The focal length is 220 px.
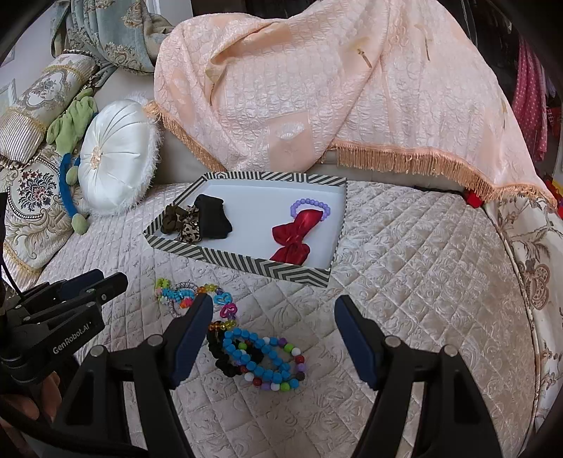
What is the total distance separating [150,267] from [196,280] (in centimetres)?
10.8

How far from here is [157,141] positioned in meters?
0.48

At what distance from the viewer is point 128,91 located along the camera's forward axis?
46.7 centimetres

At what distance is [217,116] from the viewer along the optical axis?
453 millimetres

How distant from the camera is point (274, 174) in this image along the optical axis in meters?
0.43

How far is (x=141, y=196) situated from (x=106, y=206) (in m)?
0.13

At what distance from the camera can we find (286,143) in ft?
1.35

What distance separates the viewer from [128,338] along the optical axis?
227 millimetres

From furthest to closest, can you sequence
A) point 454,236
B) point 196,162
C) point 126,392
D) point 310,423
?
point 196,162 > point 454,236 > point 126,392 > point 310,423

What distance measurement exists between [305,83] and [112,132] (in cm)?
52.0

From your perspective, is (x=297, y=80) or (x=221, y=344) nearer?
(x=221, y=344)

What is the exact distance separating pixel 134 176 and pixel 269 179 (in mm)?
362

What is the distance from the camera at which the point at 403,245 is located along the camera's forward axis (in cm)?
28.5

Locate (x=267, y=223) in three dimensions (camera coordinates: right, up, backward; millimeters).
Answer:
(-8, 29, -365)

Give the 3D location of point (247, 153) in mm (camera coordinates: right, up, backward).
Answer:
(-57, 205, -475)

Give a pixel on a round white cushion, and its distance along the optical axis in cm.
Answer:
(116, 162), 44.1 cm

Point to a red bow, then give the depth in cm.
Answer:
(294, 231), 31.2 cm

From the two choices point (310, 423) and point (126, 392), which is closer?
point (310, 423)

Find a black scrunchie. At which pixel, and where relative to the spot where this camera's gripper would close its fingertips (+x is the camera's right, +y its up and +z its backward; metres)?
(260, 356), offset (-0.012, -0.081, -0.068)

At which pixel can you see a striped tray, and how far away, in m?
(246, 264), 0.279 m

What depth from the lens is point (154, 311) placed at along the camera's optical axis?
0.26m

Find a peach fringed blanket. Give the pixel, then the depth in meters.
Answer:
[317, 88], 0.350 meters

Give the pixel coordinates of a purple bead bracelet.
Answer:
(312, 202)
